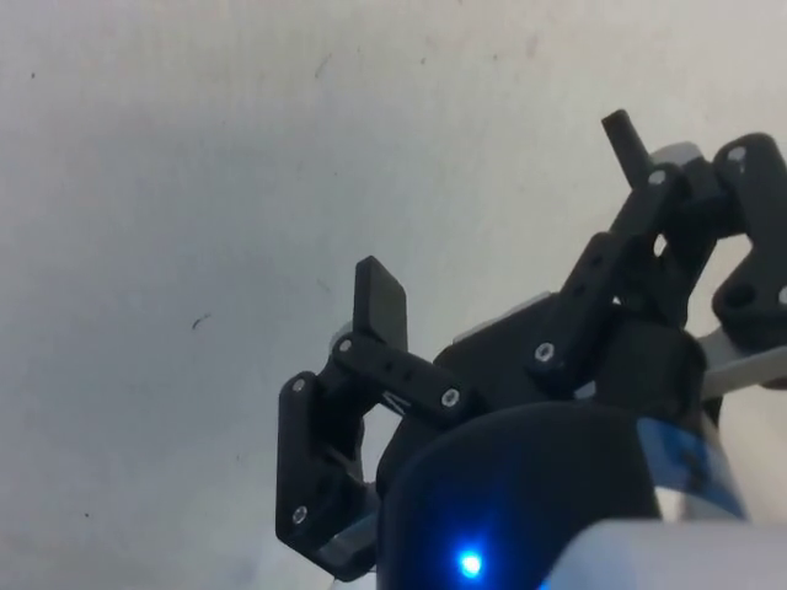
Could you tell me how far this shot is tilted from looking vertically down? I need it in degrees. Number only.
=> 36
